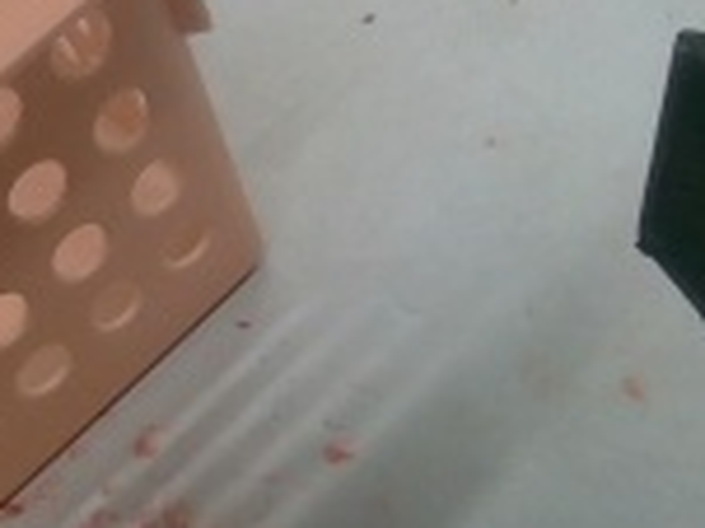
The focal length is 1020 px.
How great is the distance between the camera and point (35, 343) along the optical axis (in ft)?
0.49

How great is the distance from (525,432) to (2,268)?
81 mm

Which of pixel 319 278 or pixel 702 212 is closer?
pixel 702 212

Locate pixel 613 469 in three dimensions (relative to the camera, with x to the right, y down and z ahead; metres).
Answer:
(0.037, 0.029, 0.156)

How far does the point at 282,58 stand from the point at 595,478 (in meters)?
0.11

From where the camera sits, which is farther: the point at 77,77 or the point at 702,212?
the point at 77,77

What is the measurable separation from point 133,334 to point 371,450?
4.3cm

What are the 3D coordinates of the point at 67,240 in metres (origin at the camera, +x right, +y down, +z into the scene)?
(-0.043, -0.003, 0.148)

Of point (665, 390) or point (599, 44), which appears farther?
point (599, 44)

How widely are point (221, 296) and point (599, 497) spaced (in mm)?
70

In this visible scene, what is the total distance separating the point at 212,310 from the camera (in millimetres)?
182

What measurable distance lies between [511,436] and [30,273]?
2.99 inches

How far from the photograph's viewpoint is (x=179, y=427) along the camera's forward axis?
17.2cm

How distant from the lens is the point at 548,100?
195 mm

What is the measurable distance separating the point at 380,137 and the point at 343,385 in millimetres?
52

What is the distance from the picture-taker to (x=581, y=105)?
0.19 meters

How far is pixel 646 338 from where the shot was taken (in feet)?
0.54

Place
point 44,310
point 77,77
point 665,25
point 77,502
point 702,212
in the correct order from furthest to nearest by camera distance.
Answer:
point 665,25 > point 77,502 > point 44,310 > point 77,77 > point 702,212

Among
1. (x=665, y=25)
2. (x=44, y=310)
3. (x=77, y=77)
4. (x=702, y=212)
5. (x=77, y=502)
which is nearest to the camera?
(x=702, y=212)

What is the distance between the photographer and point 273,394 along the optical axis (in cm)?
17.2

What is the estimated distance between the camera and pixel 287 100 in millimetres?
208

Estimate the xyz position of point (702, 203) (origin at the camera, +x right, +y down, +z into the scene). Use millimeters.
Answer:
(33, -6, 101)

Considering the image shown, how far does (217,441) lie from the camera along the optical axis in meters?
0.17
